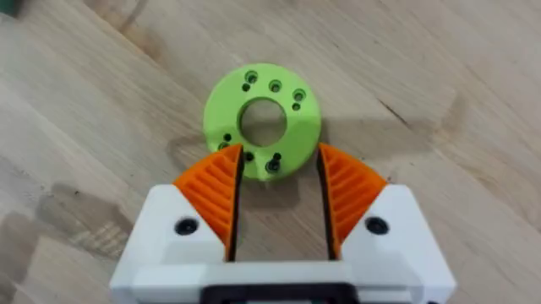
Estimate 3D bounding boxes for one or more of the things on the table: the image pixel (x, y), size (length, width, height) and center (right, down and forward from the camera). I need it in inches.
1. lime green ring: [225, 105], [3.4, 3.2, 0.8], [-0.2, -1.0, 9.5] in

